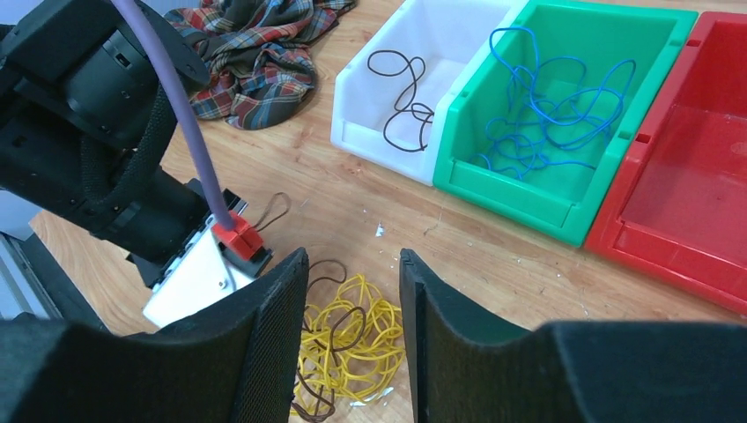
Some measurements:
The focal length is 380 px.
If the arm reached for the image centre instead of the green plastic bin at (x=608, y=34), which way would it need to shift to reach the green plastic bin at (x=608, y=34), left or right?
right

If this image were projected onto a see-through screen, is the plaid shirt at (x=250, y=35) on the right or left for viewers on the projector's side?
left

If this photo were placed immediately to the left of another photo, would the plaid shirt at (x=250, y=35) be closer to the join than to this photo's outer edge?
no

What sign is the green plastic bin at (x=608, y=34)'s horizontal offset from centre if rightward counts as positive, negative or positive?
positive

